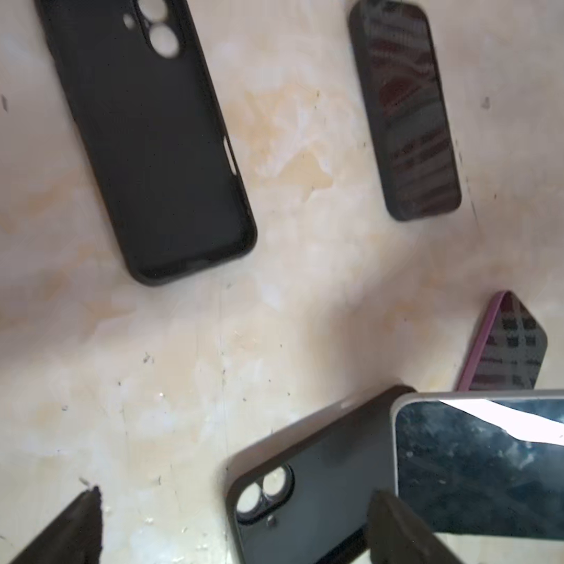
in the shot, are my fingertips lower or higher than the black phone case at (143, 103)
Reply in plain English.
The fingertips are lower in the shot.
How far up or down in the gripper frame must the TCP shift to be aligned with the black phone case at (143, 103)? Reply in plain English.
Go 9.5 cm up.
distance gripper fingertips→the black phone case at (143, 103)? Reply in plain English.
Looks like 18.3 cm.
